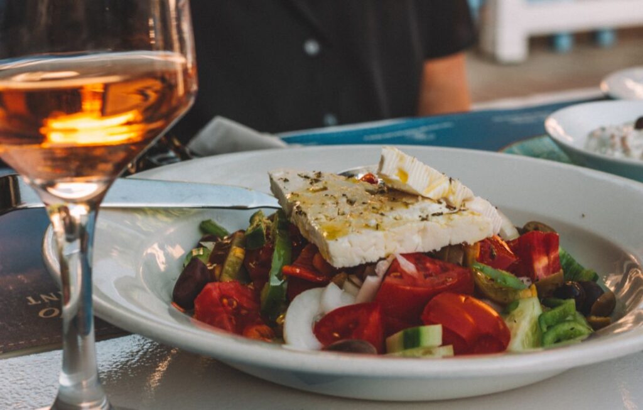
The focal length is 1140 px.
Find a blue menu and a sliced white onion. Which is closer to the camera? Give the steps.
Blue menu: pixel (441, 131), depth ≈ 90.2 cm
Sliced white onion: pixel (302, 320), depth ≈ 48.4 cm
Depths: 48.4 < 90.2
Closer: sliced white onion
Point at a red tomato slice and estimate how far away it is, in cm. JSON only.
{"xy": [417, 289], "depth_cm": 48.1}
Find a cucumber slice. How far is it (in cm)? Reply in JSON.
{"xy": [426, 352], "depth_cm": 45.1}
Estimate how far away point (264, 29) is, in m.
1.16
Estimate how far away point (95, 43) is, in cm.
38.8
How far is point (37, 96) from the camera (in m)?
0.37
